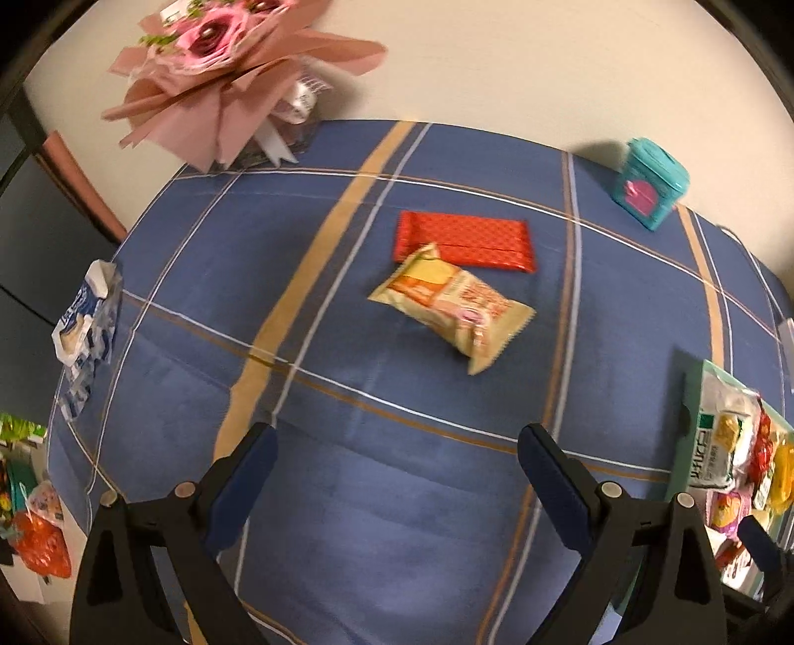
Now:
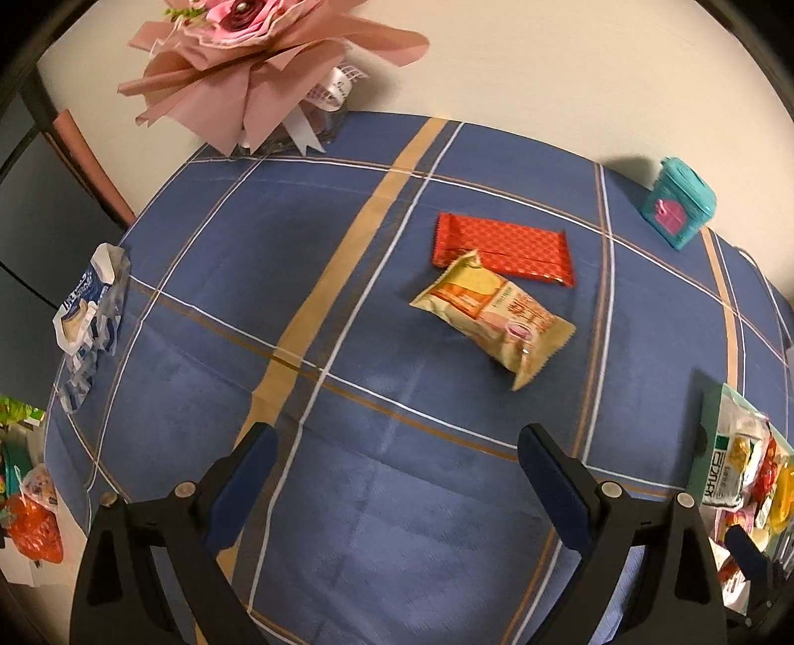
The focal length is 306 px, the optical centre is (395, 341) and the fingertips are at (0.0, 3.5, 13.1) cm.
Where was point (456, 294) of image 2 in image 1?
[411, 285]
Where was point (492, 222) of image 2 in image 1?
[453, 216]
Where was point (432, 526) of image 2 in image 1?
[398, 511]
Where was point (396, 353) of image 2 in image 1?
[360, 344]
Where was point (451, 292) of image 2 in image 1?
[406, 284]
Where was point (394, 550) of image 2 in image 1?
[363, 535]
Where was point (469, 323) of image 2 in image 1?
[425, 312]
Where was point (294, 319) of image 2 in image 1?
[268, 319]
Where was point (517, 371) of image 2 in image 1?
[473, 356]
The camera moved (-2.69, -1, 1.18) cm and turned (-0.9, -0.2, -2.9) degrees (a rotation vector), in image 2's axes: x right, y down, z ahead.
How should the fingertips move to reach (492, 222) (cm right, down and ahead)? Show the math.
Match in image 1: (453, 216)
Lens distortion: too large to triangulate
Depth: about 24.9 cm
Right of the camera: about 8.6 cm
Down from the camera: about -10.6 cm
From the fingertips = (right, down, depth) - fingertips = (8.6, -10.6, 24.9) - (0.0, 3.5, 13.1) = (8.6, -14.1, 11.8) cm
Between the fingers? no
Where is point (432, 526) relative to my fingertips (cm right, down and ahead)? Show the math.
Match in image 1: (398, 511)
Lens distortion: too large to triangulate
Depth: about 17.2 cm
Right of the camera: about 2.4 cm
Down from the camera: about 12.1 cm
From the fingertips = (right, down, depth) - fingertips = (2.4, 12.1, 17.2) - (0.0, 3.5, 13.1) = (2.4, 8.6, 4.1) cm
Between the fingers? no
